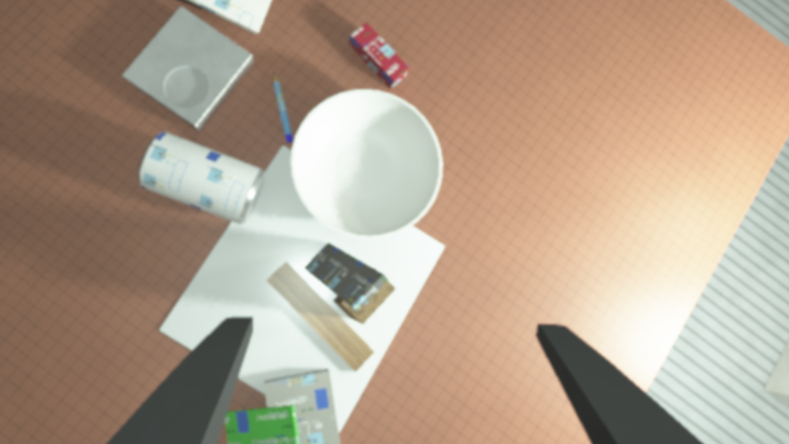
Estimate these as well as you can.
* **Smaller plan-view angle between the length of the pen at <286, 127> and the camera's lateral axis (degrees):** 75
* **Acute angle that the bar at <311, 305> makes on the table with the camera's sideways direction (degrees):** 44
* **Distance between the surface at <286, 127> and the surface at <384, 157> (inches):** 4.9
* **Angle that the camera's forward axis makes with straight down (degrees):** 13
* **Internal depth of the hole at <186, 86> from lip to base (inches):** 0.2
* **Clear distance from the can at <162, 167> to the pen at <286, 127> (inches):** 2.2
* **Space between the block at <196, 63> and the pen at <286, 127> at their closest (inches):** 1.1
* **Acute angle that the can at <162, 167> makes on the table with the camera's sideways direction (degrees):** 20
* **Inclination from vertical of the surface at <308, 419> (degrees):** 90
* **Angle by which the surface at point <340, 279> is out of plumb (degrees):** 23
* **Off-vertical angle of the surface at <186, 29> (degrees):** 90
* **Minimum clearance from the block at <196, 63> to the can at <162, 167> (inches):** 0.9
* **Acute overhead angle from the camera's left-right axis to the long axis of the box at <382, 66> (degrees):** 46
